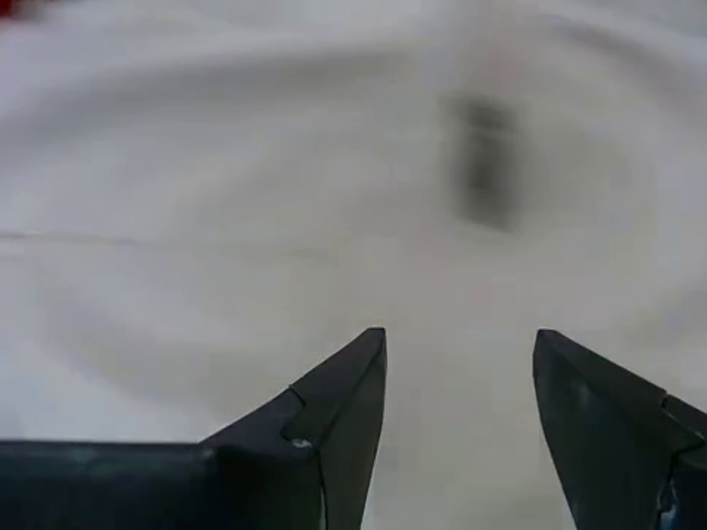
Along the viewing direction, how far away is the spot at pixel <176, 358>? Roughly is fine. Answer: The camera is 26 centimeters from the spot at pixel <176, 358>.
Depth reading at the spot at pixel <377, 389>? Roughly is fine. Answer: It's about 9 centimeters away.
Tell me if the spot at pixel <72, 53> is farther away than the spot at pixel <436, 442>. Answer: Yep
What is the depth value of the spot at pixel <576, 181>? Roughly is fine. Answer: Depth: 21 centimeters.
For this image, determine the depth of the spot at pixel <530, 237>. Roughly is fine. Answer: I'd say 21 centimeters.
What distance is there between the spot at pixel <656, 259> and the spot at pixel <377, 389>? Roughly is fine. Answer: Just about 17 centimeters.
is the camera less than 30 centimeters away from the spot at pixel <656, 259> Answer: Yep
